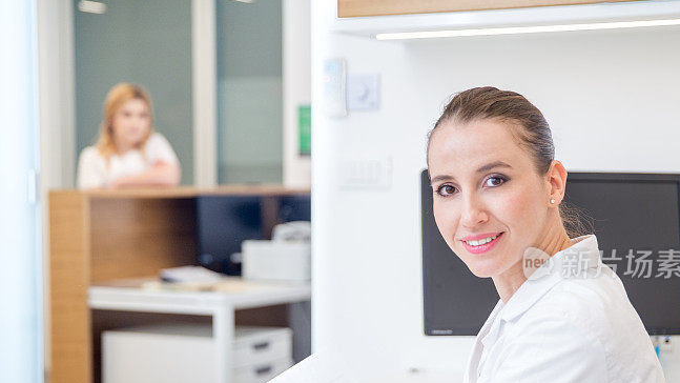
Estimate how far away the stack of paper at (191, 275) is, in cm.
439.1
